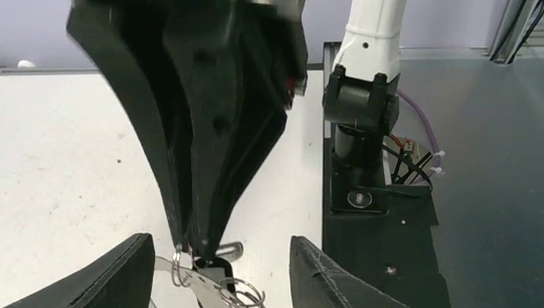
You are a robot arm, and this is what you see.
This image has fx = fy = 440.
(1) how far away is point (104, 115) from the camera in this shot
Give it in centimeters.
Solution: about 73.2 cm
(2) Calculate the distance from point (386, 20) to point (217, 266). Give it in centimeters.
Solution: about 35.2 cm
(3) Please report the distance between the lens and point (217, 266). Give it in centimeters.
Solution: about 20.8 cm
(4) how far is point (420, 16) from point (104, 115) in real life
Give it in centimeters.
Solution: about 56.9 cm
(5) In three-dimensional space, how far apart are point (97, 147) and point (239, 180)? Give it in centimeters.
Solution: about 54.1 cm
